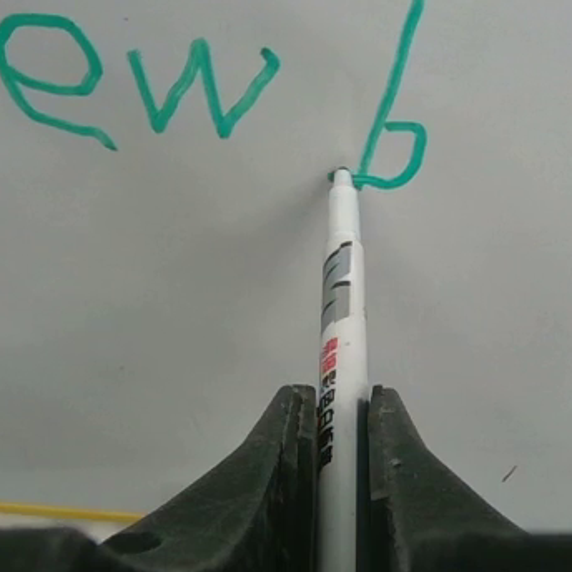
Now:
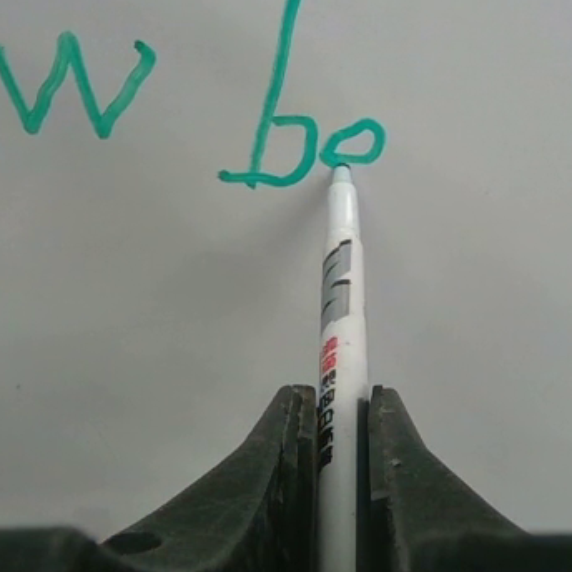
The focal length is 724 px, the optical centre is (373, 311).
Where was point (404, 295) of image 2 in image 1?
[495, 296]
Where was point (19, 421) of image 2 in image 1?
[119, 400]
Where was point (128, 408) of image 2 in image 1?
[222, 393]
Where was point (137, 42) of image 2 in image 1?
[264, 49]
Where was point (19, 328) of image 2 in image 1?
[128, 313]
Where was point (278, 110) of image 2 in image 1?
[391, 116]
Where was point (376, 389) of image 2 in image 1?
on the gripper
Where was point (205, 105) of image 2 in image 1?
[322, 110]
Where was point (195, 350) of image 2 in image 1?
[290, 340]
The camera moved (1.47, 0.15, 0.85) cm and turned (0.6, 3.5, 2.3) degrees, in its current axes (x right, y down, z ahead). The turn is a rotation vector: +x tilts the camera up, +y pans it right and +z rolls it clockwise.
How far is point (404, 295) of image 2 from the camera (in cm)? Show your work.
Match in image 1: (495, 296)
Lens distortion: small
Without the rotation = (495, 296) rotated by (-0.6, -3.5, -2.3) degrees = (449, 300)
Parallax in x = 449 - 404 = 45 px
Pixels from centre = 449 - 373 = 76 px
Depth = (focal length * move right - pixels from centre * move ahead) / parallax = (724 * 1.47 - 76 * 0.85) / 45 = (1064.28 - 64.6) / 45 = 999.68 / 45 = 22.2 cm
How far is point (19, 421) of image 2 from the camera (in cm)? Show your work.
Match in image 1: (119, 400)
Lens distortion: small
Without the rotation = (119, 400) rotated by (-0.6, -3.5, -2.3) degrees = (72, 421)
Parallax in x = 72 - 19 = 53 px
Pixels from centre = 72 - 373 = -301 px
Depth = (focal length * move right - pixels from centre * move ahead) / parallax = (724 * 1.47 - (-301) * 0.85) / 53 = (1064.28 - (-255.85)) / 53 = 1320.13 / 53 = 24.9 cm
